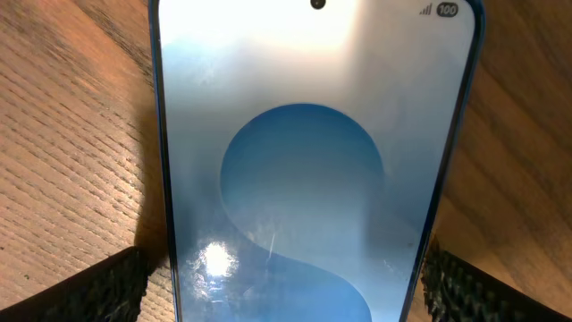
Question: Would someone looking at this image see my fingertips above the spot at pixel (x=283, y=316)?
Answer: Yes.

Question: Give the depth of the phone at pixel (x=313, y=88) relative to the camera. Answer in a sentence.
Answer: It's roughly 73 millimetres from the lens.

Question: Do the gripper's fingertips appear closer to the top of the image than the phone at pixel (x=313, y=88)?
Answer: No.

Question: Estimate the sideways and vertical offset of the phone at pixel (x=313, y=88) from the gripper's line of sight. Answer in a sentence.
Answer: 7 millimetres right and 57 millimetres up should do it.

